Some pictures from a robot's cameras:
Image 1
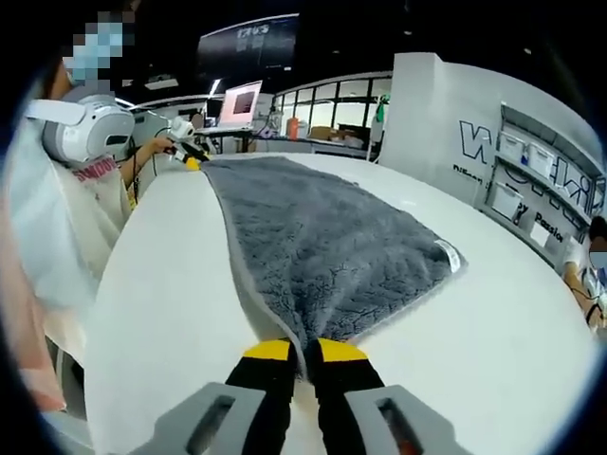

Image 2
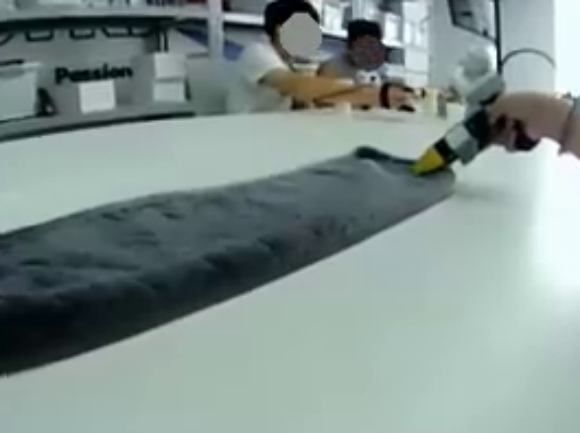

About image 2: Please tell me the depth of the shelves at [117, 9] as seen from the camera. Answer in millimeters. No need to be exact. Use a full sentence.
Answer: The camera sees the shelves at [117, 9] at a depth of 2127 mm.
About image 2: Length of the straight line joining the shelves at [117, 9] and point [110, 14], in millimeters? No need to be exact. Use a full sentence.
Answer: Going straight from the shelves at [117, 9] to point [110, 14] covers 49 mm.
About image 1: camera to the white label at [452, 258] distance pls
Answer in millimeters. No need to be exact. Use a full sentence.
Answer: The distance from the camera to the white label at [452, 258] comes out to 209 mm.
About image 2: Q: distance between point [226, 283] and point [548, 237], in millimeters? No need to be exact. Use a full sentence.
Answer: Point [548, 237] lies at a distance from point [226, 283] of about 382 mm.
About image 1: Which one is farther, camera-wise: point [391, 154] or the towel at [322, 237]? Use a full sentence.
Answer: From the camera's viewpoint, the farther of point [391, 154] and the towel at [322, 237] is point [391, 154].
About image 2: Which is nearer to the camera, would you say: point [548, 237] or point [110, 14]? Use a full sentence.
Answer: Comparing how far point [548, 237] and point [110, 14] are from the camera, the nearer is point [548, 237].
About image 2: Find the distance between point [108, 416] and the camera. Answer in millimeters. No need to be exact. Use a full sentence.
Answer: Looking through the camera, point [108, 416] is about 173 mm away.
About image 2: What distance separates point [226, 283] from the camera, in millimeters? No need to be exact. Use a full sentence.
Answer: Looking through the camera, point [226, 283] is about 287 mm away.
